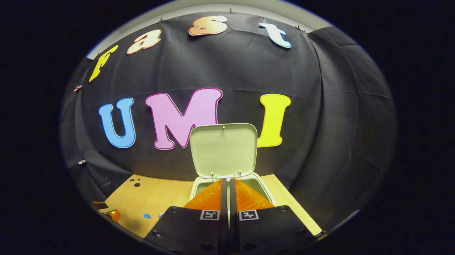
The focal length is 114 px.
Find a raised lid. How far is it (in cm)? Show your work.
Position in the image: (223, 150)
Edge pixels: (191, 153), (256, 148)
Size in pixels = sqrt((256 - 191)^2 + (153 - 148)^2) = 65 px
Real size: about 18.1 cm
Depth = focal length * real size / size in pixels = 114 * 18.1 / 65 = 31.7 cm
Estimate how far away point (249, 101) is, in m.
0.46
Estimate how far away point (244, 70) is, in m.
0.42
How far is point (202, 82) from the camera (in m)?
0.42
